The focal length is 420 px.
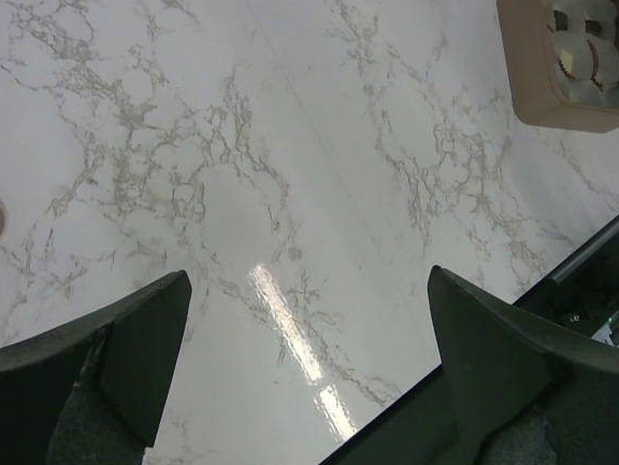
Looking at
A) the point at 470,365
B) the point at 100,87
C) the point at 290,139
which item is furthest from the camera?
the point at 290,139

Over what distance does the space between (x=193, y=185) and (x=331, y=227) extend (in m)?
0.131

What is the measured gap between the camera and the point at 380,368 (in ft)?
1.300

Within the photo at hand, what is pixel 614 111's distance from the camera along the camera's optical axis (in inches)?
19.74

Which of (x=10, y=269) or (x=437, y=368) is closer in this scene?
(x=10, y=269)

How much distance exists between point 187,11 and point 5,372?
0.395 metres

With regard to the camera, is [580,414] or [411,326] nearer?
[580,414]

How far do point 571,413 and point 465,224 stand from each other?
1.365 ft

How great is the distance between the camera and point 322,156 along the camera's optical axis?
409 millimetres

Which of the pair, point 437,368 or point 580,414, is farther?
point 437,368

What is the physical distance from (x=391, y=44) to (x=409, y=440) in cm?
40.8

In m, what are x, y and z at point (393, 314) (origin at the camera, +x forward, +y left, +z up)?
(0.410, -0.082, -0.080)

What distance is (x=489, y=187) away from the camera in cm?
48.2

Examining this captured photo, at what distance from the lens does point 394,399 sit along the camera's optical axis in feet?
1.300

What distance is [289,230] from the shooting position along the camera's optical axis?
38.4 cm

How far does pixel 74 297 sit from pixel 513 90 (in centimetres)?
52.6

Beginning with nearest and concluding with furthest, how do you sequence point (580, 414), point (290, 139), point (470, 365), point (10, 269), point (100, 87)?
point (580, 414) < point (470, 365) < point (10, 269) < point (100, 87) < point (290, 139)

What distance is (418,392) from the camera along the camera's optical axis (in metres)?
0.406

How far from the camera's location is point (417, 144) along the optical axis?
0.454m

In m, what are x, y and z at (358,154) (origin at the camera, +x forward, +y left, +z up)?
(0.424, -0.049, 0.079)

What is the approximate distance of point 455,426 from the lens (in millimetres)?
410

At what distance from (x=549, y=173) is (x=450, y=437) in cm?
33.9

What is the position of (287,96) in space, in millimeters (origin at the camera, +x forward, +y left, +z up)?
(405, 21, 131)
